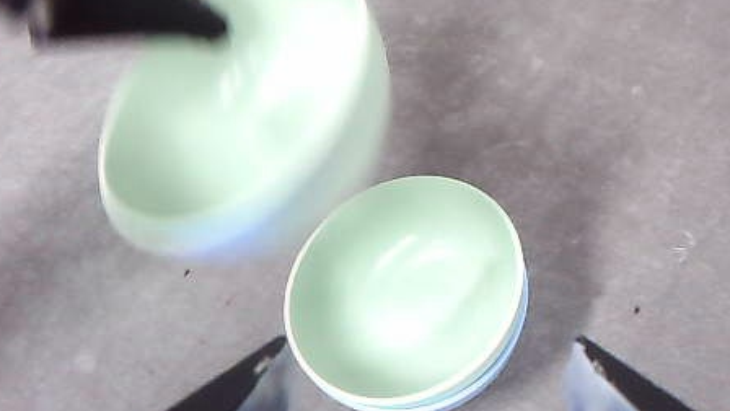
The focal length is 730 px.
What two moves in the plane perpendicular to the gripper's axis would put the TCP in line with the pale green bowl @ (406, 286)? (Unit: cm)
Move the gripper 1.5 cm to the left and 13.0 cm down.

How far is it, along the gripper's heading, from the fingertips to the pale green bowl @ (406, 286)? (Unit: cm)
Roughly 28.5 cm ahead of the tips.

